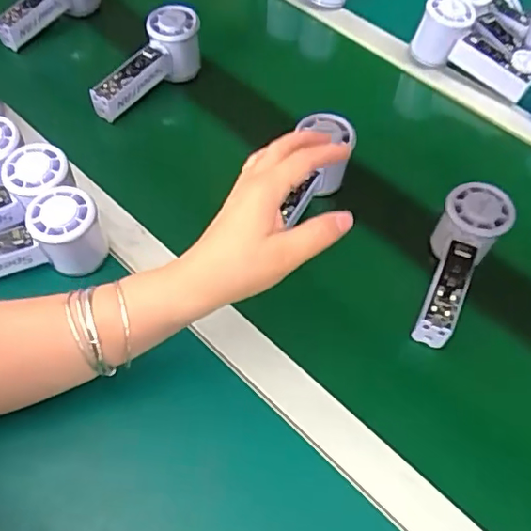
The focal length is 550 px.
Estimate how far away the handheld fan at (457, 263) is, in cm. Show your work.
Opposite edges: (494, 185), (411, 338)
Physical size ~ 15.5 cm
Size in the image = sqrt((494 - 411)**2 + (338 - 185)**2) = 174 px
Distance = focal length * physical size / size in the image = 550 * 15.5 / 174 = 49.0 cm
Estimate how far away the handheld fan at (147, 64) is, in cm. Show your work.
Opposite edges: (195, 11), (107, 122)
Physical size ~ 15.8 cm
Size in the image = sqrt((195 - 107)**2 + (122 - 11)**2) = 142 px
Distance = focal length * physical size / size in the image = 550 * 15.8 / 142 = 61.2 cm
